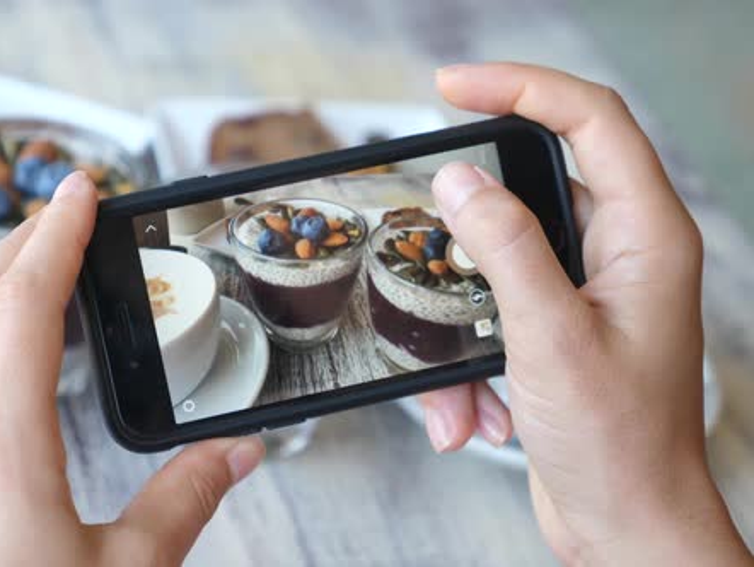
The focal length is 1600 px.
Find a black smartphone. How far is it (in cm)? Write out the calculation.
Pixel: (304, 284)
Endpoints: (99, 352), (570, 198)
Size in pixels = √((570 − 99)² + (352 − 198)²) = 496 px
Actual size ≈ 14.6 cm
Depth = focal length × actual size ÷ size in pixels = 1600 × 14.6 ÷ 496 = 47.1 cm
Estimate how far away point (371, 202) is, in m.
0.474
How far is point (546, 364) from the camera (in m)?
0.440
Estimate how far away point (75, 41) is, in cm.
73.2
